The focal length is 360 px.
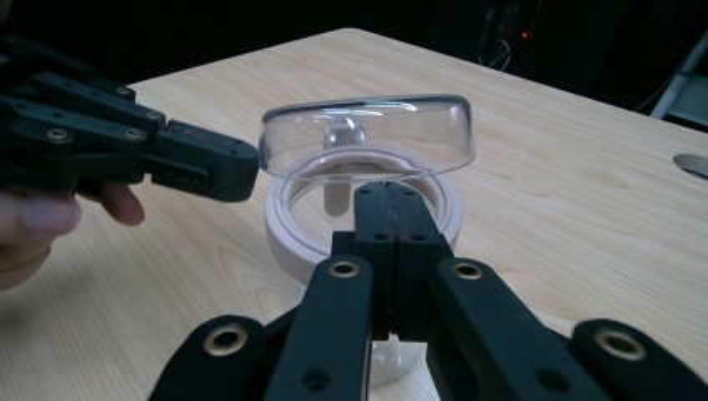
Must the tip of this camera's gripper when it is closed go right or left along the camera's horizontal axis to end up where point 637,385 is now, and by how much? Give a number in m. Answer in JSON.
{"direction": "right", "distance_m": 0.029}

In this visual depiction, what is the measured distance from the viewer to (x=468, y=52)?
146.0cm

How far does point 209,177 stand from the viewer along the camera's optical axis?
0.470 feet

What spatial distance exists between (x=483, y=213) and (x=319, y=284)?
0.782 ft

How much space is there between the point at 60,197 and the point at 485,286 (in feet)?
0.479

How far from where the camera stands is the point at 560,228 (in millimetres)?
270

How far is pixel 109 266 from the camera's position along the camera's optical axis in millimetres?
232

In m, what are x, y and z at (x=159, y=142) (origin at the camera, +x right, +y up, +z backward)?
(-0.073, 0.022, -0.136)

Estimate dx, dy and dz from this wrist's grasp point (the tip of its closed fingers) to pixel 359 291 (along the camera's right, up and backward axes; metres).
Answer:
(-0.008, -0.010, 0.046)

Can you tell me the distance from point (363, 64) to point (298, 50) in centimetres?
11.1

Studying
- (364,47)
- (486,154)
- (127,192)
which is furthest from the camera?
(364,47)

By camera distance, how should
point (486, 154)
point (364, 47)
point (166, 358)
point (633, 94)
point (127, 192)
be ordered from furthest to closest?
1. point (633, 94)
2. point (364, 47)
3. point (486, 154)
4. point (166, 358)
5. point (127, 192)

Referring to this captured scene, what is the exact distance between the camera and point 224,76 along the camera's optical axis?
1.571 ft

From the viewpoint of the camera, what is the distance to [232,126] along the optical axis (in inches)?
14.80

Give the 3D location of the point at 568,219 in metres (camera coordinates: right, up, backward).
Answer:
(0.165, -0.015, -0.278)

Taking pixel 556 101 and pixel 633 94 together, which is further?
pixel 633 94

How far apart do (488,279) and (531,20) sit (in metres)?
1.968

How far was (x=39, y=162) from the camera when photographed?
11.6 centimetres

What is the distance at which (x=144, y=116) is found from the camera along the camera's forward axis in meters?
0.148

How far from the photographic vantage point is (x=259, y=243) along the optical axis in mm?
251

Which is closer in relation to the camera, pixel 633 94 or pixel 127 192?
pixel 127 192

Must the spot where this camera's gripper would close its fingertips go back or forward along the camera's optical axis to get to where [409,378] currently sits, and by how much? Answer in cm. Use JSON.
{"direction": "forward", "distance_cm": 7.1}

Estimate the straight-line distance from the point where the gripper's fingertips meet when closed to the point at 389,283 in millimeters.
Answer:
34

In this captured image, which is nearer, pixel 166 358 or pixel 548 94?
pixel 166 358

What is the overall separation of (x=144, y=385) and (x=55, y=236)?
89 millimetres

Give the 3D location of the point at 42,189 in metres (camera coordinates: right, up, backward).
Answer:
(-0.103, 0.003, -0.120)
